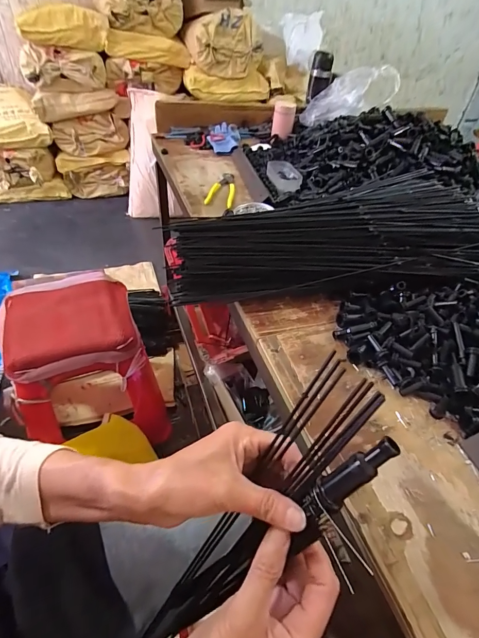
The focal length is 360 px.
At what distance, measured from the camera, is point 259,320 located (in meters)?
0.54

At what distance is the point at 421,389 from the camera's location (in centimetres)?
45.9

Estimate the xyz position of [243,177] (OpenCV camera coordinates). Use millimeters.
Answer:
(12, -362, 918)

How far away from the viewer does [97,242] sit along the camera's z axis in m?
1.91

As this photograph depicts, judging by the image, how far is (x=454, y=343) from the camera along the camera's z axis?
1.529 ft

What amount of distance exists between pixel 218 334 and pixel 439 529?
3.602 feet

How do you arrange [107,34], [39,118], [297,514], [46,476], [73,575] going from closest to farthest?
[297,514] → [46,476] → [73,575] → [107,34] → [39,118]

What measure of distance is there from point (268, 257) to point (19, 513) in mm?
426

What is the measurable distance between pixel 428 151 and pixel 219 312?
2.876 feet

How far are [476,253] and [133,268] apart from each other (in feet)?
4.81

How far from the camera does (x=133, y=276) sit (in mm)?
1689

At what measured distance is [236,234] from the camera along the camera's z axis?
55.4 cm

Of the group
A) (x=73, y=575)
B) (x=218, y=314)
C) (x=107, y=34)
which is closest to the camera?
(x=73, y=575)

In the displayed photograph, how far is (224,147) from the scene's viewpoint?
1.02 meters

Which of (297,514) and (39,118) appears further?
(39,118)

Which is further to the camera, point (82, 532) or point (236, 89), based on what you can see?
point (236, 89)

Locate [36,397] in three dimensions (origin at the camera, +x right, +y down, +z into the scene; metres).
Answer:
(-0.488, 0.189, 0.865)

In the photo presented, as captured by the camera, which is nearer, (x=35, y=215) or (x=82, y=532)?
(x=82, y=532)

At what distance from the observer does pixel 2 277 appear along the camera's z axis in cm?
161.5

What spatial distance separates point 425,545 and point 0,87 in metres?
2.72

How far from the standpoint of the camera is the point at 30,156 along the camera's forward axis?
1.97m

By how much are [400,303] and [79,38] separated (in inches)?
79.03

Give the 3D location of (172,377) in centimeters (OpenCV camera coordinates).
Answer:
(-25.3, 22.4, 134.5)
